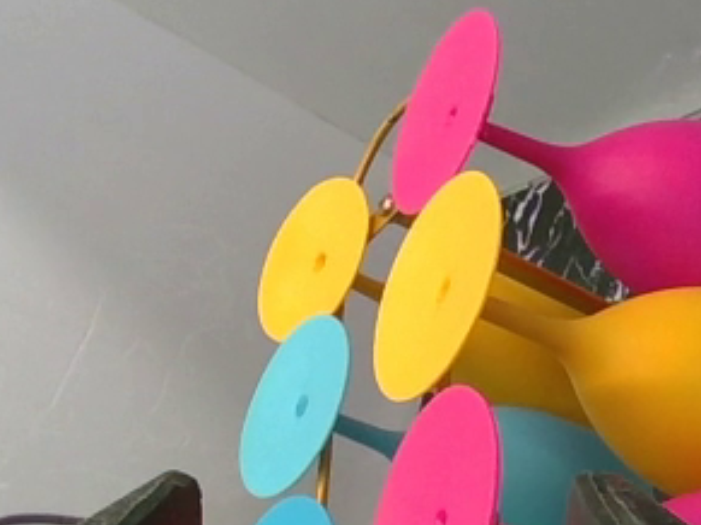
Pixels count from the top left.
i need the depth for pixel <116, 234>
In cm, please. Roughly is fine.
86

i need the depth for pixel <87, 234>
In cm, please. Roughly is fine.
85

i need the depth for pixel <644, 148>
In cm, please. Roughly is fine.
35

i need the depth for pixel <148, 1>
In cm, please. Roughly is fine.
90

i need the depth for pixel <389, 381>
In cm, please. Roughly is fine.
30

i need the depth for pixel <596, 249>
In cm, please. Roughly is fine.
37

